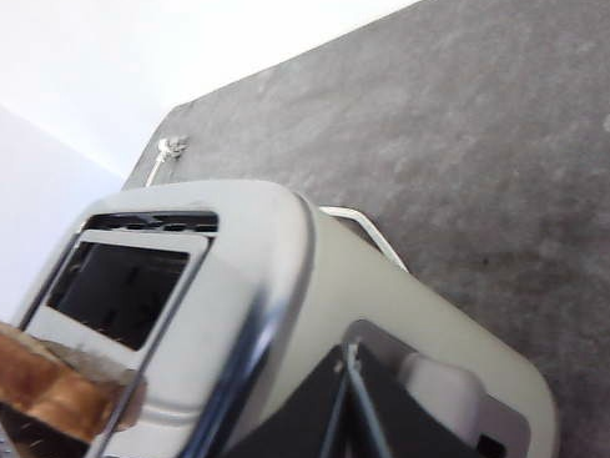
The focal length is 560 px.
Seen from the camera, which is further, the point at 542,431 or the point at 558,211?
the point at 558,211

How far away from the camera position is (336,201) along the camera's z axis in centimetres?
47.7

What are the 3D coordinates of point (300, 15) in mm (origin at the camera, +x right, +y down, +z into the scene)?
(-5, -248, 668)

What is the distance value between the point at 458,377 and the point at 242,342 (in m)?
0.063

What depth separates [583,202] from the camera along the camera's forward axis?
29.2 cm

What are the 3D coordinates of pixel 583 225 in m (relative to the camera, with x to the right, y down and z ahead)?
(0.146, -0.002, 0.286)

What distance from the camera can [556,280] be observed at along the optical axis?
0.923 ft

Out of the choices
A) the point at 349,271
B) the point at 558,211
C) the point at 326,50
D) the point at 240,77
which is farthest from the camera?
the point at 240,77

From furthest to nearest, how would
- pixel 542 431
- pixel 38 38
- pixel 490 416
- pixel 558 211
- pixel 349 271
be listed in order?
1. pixel 38 38
2. pixel 558 211
3. pixel 542 431
4. pixel 490 416
5. pixel 349 271

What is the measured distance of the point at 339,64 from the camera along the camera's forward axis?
0.595m

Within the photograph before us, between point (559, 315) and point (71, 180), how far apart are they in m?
0.901

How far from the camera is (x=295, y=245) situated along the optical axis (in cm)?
16.1

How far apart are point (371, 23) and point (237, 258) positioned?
0.491m

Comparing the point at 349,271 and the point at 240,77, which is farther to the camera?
the point at 240,77

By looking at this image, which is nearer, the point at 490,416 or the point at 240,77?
the point at 490,416

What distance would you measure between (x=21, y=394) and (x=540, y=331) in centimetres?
22.7

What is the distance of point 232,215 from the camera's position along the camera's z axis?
17.5 cm

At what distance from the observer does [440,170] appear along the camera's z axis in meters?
0.392

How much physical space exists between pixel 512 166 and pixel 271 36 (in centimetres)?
46.3

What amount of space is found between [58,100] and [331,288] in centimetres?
93.7

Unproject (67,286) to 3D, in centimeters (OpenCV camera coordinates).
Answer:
(-10.6, 2.6, 26.2)

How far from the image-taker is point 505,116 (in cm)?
36.9

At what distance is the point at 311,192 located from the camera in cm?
51.5
